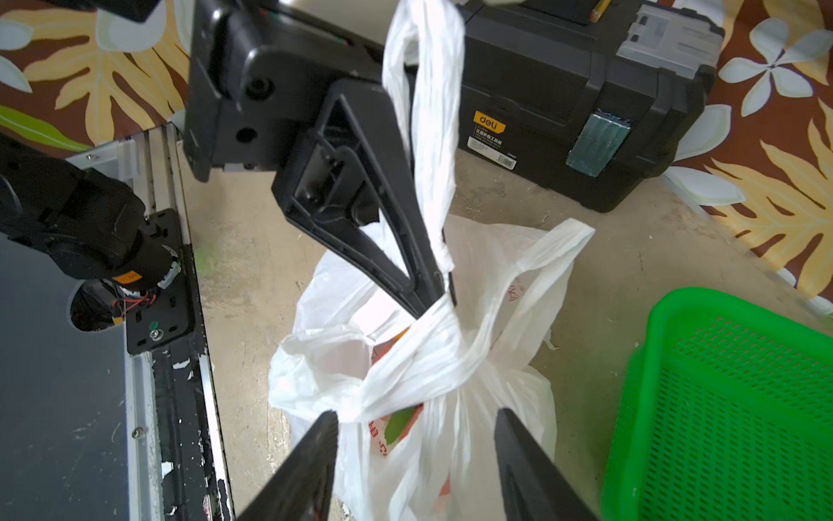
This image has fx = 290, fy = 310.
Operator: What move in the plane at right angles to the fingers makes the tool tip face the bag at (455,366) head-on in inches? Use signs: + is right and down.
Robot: 0.5, -0.4
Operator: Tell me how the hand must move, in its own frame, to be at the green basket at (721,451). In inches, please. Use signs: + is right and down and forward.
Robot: 12.6, 8.5, 5.1
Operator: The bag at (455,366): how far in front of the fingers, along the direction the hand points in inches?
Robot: 0.6
